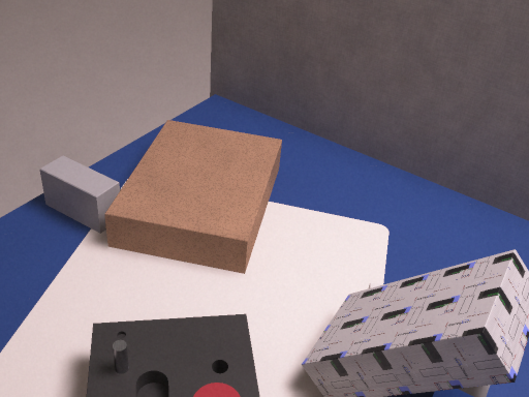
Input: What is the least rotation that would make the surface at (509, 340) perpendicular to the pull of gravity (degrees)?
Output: 45
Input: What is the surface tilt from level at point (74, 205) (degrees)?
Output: 90
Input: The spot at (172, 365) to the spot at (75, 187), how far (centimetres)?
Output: 29
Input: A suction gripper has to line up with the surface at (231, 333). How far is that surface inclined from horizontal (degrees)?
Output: 0
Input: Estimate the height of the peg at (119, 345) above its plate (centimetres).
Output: 3
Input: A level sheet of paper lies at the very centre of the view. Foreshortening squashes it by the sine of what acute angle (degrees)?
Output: 37
